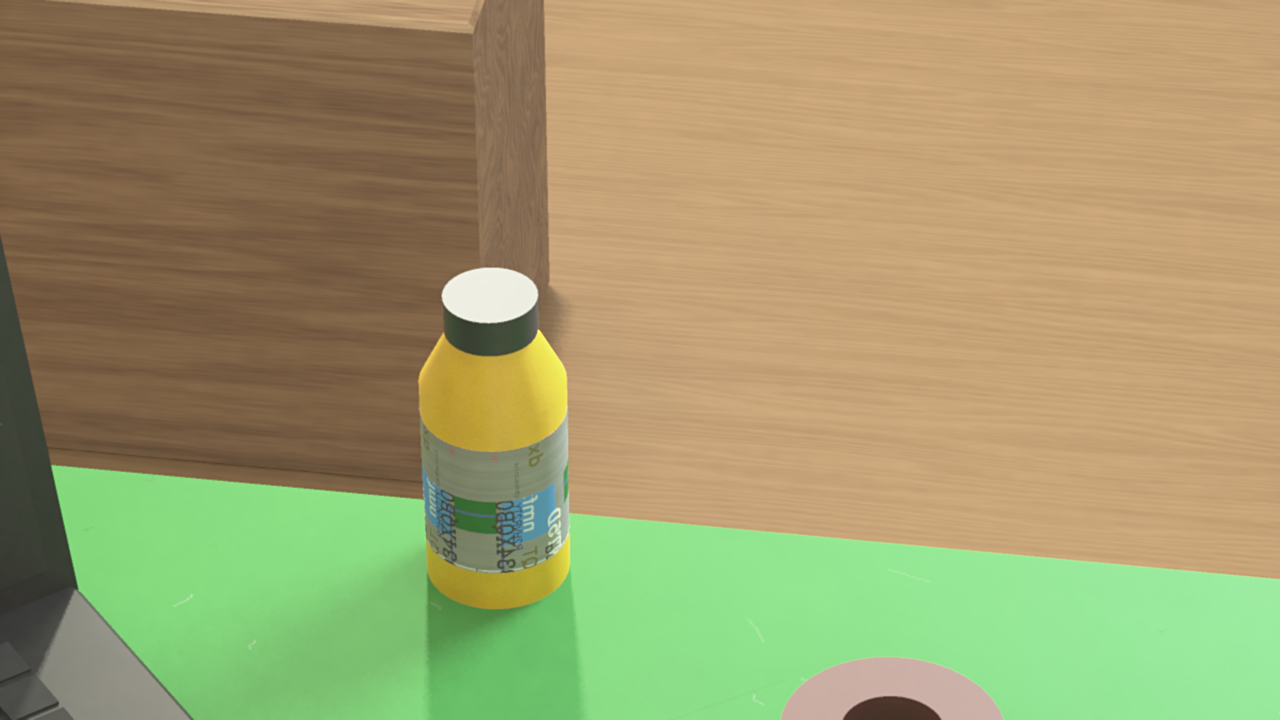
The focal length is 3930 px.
Question: closer to camera: the spot at pixel (1152, 186) or the bottle located at (494, 447)? Answer in a sentence.
Answer: Between the spot at pixel (1152, 186) and the bottle located at (494, 447), the one closer to the camera is the bottle located at (494, 447).

Question: For this image, determine the depth of the spot at pixel (294, 651). Give it in meters. Roughly is fine. Answer in a sentence.
Answer: The spot at pixel (294, 651) is at a depth of 1.3 metres.

Question: 0.51 metres: is the spot at pixel (180, 597) farther than that from the camera?
Answer: Yep.

Question: Estimate the camera's range to the spot at pixel (546, 592). Give it in meters. Roughly is fine. Answer in a sentence.
Answer: Measured from the camera, the spot at pixel (546, 592) is 1.3 metres away.

Question: Which sits further from the lens, the spot at pixel (79, 663) or the spot at pixel (867, 12)? Answer in a sentence.
Answer: Comparing the spot at pixel (867, 12) with the spot at pixel (79, 663), the object at greater depth is the spot at pixel (867, 12).

Question: how far between the spot at pixel (125, 651) and the spot at pixel (867, 12)
Give it in meters. Roughly is fine. Answer in a sentence.
Answer: A string stretched from the spot at pixel (125, 651) to the spot at pixel (867, 12) would measure 2.1 metres.

Question: Camera-to-spot at pixel (125, 651) range, in meters? Roughly is fine. Answer in a sentence.
Answer: The spot at pixel (125, 651) appears at a camera distance of 1.2 metres.

